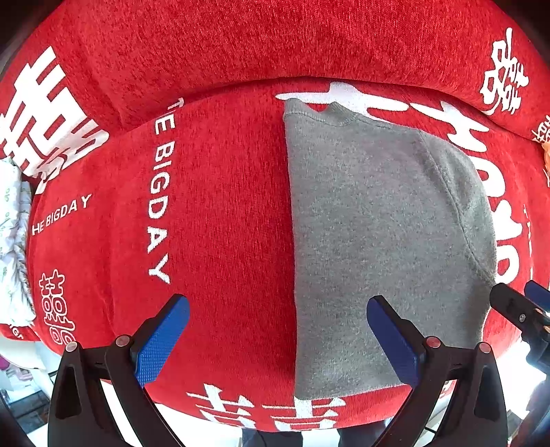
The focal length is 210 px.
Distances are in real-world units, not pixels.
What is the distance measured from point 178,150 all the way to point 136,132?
0.423ft

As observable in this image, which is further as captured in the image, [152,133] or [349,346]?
[152,133]

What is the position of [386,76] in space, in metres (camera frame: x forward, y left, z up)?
(0.195, -0.149, 0.211)

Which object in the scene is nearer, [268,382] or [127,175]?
[268,382]

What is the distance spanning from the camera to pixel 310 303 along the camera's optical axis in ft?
0.539

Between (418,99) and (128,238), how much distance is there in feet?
1.546

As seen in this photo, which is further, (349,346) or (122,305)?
(122,305)

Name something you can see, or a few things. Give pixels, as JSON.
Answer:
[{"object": "folded grey garment", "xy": [378, 241]}]

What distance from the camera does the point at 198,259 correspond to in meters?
0.219

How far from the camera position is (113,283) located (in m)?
0.246

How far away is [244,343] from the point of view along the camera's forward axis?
199 millimetres

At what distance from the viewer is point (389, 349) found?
0.257 feet

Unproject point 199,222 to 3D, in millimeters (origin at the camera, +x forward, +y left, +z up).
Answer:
(224, 85, 12)

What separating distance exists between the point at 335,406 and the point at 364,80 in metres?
0.413

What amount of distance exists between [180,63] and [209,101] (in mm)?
78

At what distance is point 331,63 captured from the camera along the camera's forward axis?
0.193m

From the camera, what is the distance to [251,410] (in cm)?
19.0

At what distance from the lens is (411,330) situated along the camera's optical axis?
71 millimetres
